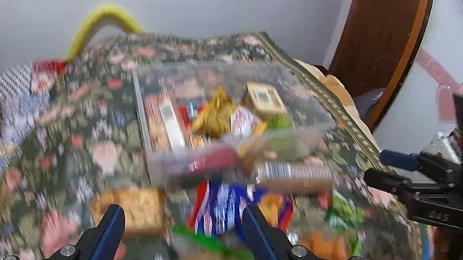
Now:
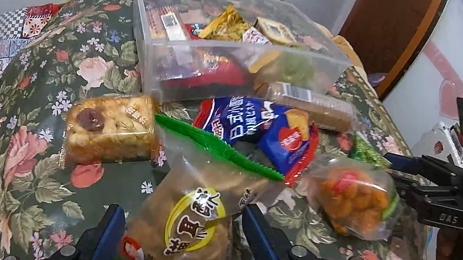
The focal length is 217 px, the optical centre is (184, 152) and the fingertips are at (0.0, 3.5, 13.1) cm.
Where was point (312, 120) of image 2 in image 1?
[291, 194]
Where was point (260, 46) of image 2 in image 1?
[246, 131]
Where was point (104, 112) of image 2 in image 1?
[121, 204]
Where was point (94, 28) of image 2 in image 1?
[101, 109]
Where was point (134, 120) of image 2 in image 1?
[146, 214]
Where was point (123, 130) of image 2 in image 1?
[138, 222]
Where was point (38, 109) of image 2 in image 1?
[65, 196]
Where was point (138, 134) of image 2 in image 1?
[150, 226]
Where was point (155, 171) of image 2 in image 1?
[164, 244]
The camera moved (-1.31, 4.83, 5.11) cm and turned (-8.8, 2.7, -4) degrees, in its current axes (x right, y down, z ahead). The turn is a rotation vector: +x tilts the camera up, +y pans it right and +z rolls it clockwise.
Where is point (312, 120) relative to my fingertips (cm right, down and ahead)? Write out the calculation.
Same point in image 1: (291, 194)
Lens distortion: too large to triangulate
Depth by eye ~ 18.5 cm
Right of the camera ~ 12.6 cm
Down from the camera ~ -3.1 cm
From the fingertips = (right, down, depth) - fingertips = (12.6, -3.1, 18.5) - (0.0, 3.5, 13.1) = (12.6, -6.6, 5.4) cm
Between the fingers? no
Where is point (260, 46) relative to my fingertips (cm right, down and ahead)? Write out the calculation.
Same point in image 1: (246, 131)
Lens distortion: too large to triangulate
Depth by eye ~ 15.8 cm
Right of the camera ~ 6.3 cm
Down from the camera ~ -8.8 cm
From the fingertips = (right, down, depth) - fingertips = (6.3, -8.8, 15.8) - (0.0, 3.5, 13.1) = (6.3, -12.3, 2.7) cm
Between the fingers? no
